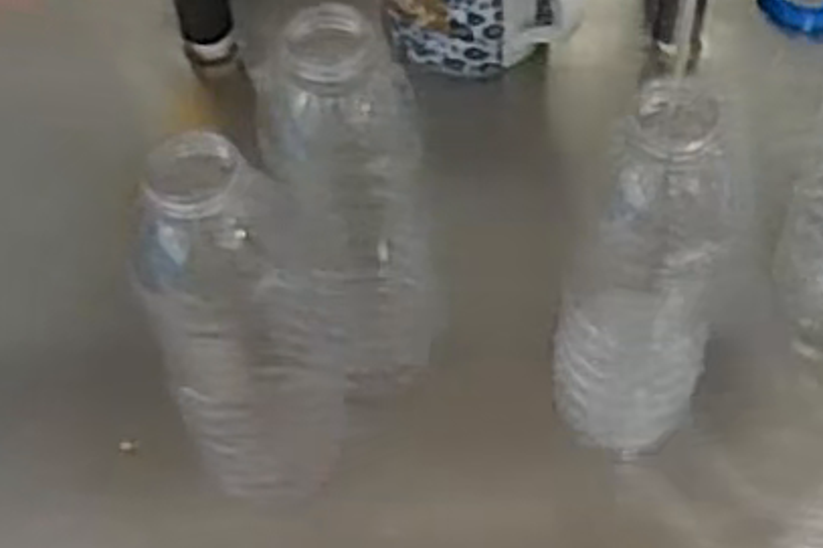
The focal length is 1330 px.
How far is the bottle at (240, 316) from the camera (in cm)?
49.4
